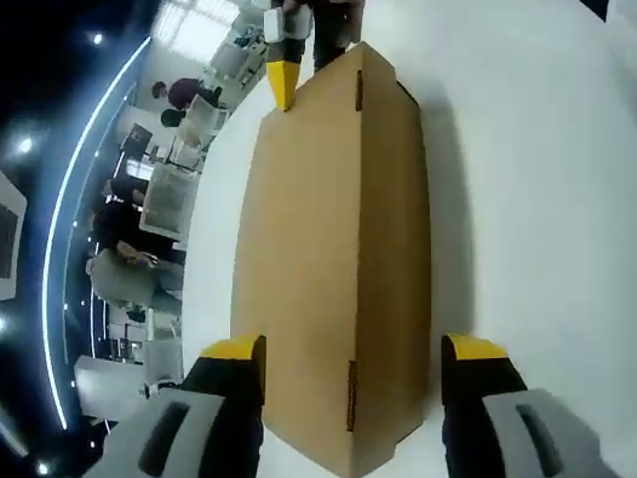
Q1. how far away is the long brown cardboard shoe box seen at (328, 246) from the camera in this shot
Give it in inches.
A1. 5.2

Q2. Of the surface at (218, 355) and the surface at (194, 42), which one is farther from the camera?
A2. surface at (194, 42)

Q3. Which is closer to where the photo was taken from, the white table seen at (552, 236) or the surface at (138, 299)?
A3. white table seen at (552, 236)

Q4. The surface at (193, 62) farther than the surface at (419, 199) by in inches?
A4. 136.9

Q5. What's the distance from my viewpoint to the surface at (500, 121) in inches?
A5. 5.7

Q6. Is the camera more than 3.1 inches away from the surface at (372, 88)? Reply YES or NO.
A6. YES

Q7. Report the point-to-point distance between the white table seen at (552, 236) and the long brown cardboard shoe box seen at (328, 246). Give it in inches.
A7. 5.6

